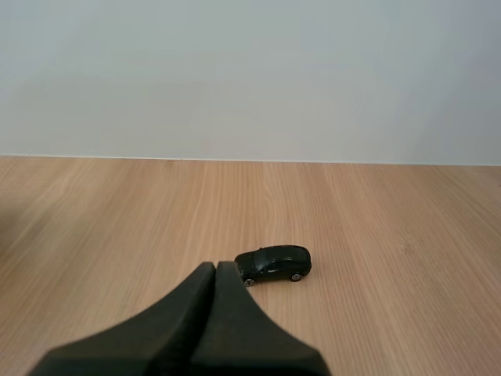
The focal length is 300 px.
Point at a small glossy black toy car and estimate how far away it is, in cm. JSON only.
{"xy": [279, 262], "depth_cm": 25.6}
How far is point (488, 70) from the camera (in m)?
0.360
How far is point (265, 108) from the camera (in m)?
0.385
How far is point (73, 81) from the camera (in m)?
0.364
